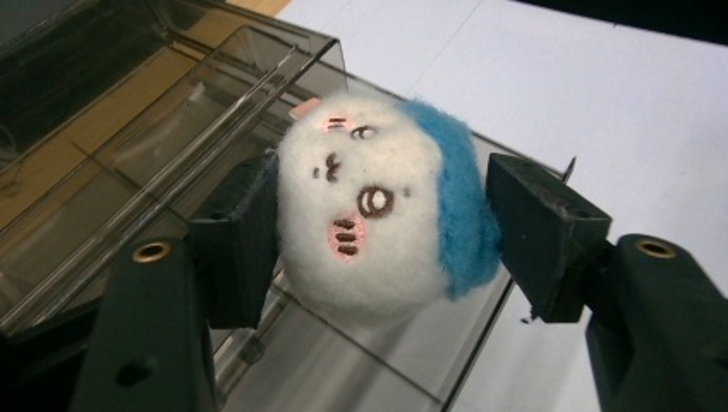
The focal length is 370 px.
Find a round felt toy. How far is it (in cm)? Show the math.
Position in the image: (385, 210)
Opposite edges: (388, 102), (388, 321)
Size in pixels = 321 - 102 = 219 px
Real size ≈ 5.8 cm
Distance from the camera = focal length * real size / size in pixels = 370 * 5.8 / 219 = 9.8 cm
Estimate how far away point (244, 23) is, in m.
0.147
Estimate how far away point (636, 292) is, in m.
0.060
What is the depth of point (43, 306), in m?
0.094
